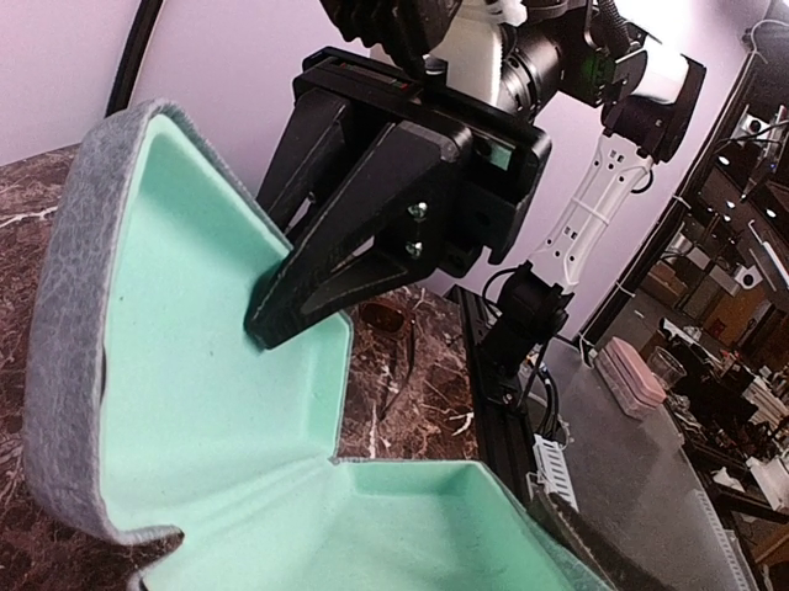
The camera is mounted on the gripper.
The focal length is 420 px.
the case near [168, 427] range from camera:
79 mm
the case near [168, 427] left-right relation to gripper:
left
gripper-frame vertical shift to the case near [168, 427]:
30 mm up
